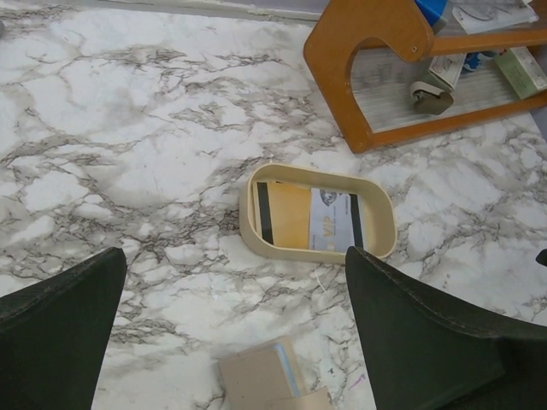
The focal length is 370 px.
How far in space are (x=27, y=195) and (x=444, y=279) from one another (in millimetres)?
513

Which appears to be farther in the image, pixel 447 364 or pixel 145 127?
pixel 145 127

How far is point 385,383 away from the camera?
10.9 centimetres

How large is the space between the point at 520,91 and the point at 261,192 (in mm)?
585

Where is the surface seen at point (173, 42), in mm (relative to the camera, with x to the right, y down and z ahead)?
(-134, -216, 484)

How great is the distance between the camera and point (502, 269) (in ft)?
1.838

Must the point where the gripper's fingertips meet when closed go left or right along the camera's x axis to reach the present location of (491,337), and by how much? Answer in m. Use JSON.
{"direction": "right", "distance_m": 0.052}

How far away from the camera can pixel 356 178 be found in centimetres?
45.9

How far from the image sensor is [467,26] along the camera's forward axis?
1.526 ft

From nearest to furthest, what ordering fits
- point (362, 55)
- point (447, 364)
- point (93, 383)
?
point (447, 364) < point (93, 383) < point (362, 55)

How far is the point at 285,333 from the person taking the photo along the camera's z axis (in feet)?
1.308

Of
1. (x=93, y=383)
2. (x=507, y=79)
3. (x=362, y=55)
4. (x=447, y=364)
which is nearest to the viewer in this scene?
(x=447, y=364)

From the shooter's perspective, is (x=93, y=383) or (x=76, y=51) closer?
(x=93, y=383)

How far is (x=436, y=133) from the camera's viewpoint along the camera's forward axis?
619mm

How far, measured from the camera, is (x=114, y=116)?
1.359 feet

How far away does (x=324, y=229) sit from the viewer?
45.2 cm

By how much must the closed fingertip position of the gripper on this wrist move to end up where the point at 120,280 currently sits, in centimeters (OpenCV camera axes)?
(-4.3, 0.9, -0.9)

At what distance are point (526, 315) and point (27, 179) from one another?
663 mm

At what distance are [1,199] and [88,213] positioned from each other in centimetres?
7.9

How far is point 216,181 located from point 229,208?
0.119 ft

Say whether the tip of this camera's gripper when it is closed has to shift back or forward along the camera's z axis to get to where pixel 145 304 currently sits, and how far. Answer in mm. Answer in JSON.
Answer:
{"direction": "forward", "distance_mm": 206}

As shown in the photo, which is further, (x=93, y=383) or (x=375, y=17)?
(x=375, y=17)

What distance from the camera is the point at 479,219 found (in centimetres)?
58.2

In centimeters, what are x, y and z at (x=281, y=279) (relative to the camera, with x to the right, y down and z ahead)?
(0.8, 8.5, 41.9)

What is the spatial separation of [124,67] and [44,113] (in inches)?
4.35

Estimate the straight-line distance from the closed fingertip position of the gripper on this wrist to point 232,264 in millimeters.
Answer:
262

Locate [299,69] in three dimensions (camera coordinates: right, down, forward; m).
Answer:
(0.037, -0.201, 0.554)
